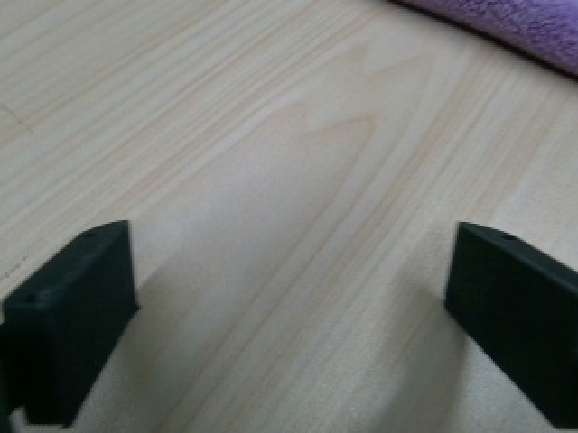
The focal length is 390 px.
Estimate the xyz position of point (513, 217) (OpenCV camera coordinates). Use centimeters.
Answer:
(6.6, 0.0, 12.0)

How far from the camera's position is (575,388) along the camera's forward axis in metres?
0.07

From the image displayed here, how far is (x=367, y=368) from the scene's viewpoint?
0.10 m

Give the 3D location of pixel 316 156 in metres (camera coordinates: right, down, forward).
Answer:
(0.009, -0.019, 0.126)

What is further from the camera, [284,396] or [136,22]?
[136,22]

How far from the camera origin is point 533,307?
0.238 ft

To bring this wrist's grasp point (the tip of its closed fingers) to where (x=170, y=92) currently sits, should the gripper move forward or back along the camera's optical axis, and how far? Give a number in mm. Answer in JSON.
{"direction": "forward", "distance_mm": 22}

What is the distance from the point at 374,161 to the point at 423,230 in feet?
0.09

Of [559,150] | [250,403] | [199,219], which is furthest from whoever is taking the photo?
[559,150]

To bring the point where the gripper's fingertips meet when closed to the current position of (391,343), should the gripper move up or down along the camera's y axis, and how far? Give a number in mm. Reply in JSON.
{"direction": "down", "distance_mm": 25}

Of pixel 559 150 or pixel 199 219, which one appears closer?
pixel 199 219

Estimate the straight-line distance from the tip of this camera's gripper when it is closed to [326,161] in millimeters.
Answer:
29

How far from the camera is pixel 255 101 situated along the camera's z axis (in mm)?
135

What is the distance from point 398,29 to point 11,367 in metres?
0.17

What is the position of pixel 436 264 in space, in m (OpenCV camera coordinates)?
(0.040, 0.013, 0.111)

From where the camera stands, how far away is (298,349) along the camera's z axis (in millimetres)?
97

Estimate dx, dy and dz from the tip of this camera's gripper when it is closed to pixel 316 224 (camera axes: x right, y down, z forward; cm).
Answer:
(0.7, -0.4, 0.1)

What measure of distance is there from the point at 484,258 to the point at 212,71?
109 mm

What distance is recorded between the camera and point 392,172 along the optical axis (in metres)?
0.12

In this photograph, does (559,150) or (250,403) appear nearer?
(250,403)

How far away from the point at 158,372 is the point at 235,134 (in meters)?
0.08

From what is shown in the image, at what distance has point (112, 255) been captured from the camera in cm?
7.6

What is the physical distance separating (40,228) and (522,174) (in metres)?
0.15

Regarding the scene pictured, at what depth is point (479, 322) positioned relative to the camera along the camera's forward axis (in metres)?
0.08

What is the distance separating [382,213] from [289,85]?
58mm

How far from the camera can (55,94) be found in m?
0.13

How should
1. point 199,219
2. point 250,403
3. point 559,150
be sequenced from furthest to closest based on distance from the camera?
point 559,150 > point 199,219 > point 250,403
